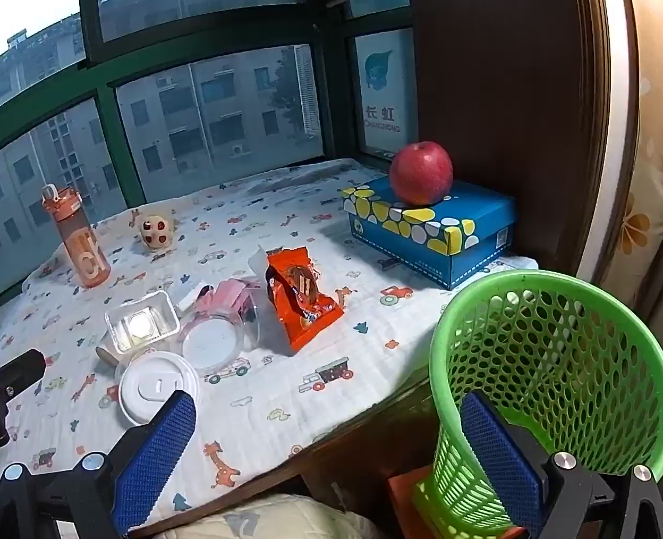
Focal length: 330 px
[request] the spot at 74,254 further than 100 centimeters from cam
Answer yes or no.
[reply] no
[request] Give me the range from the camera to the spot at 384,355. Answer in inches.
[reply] 12.7 inches
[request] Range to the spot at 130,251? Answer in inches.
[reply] 26.1 inches
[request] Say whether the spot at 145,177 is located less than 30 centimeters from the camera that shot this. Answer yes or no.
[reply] no
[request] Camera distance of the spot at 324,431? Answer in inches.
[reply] 10.2 inches
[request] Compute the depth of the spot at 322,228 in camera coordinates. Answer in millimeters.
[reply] 602 millimeters
